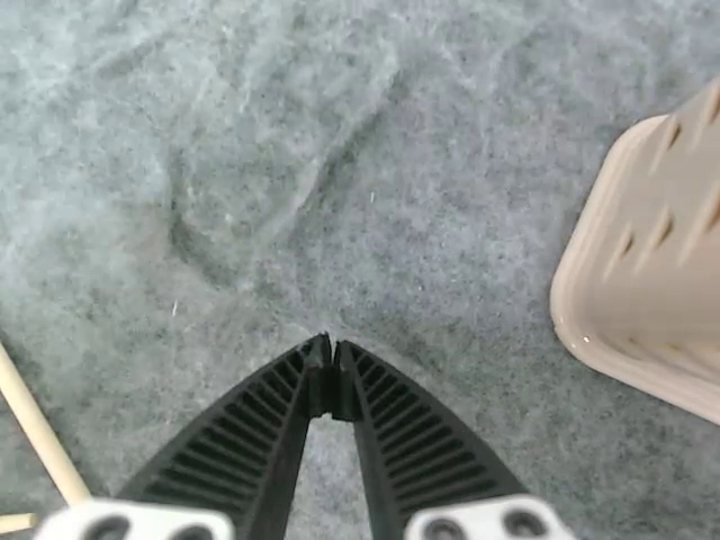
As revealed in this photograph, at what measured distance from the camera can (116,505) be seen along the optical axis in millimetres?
72

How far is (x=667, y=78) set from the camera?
14.0 centimetres

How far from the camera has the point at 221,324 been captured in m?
0.14

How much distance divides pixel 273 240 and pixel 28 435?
86 millimetres

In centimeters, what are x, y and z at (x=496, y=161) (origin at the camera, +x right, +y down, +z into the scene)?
(4.0, -2.9, 14.3)

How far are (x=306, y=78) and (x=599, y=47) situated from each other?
8.2 centimetres

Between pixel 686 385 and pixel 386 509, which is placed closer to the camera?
pixel 386 509

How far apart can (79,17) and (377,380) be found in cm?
14.0

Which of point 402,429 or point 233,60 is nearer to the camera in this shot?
point 402,429

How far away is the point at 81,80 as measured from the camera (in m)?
0.15

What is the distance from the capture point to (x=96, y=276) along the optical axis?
5.78 inches

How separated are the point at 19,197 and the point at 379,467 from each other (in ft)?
0.43

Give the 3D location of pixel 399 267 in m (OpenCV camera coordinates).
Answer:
(0.013, 0.001, 0.142)

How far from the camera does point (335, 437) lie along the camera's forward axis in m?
0.14

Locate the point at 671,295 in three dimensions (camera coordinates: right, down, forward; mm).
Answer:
(53, 5, 86)

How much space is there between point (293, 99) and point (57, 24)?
3.03 inches

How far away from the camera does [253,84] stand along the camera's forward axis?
149mm

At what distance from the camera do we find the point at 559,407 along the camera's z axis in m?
0.14

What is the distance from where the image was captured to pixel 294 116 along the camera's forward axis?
0.484 ft

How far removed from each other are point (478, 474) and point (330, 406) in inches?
1.72

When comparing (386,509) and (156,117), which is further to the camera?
(156,117)
